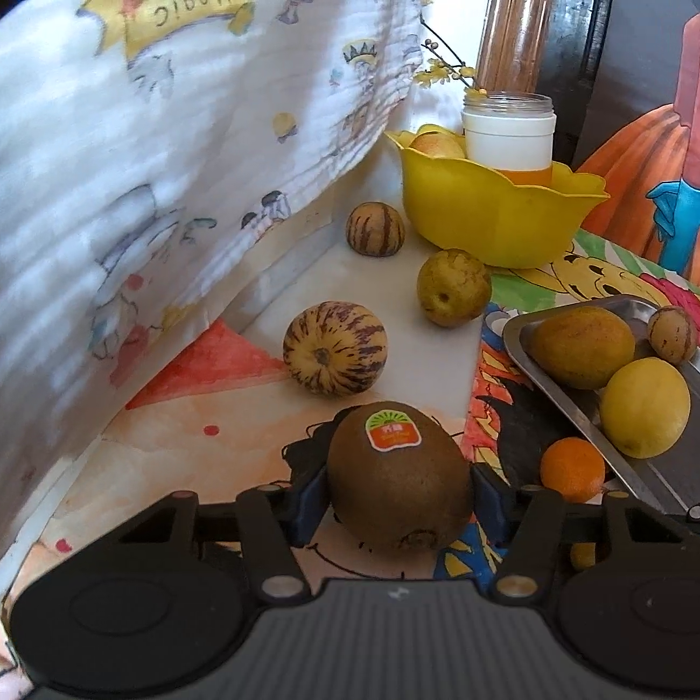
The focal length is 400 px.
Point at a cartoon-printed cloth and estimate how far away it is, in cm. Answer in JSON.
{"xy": [140, 139], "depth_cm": 7.0}
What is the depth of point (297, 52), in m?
0.152
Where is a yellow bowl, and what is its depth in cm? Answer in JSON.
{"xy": [457, 202], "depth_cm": 29.6}
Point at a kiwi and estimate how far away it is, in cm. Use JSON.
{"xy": [397, 475], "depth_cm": 12.2}
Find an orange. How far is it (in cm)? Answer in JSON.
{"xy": [571, 462], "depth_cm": 17.2}
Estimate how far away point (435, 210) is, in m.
0.315
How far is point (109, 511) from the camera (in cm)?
13.1
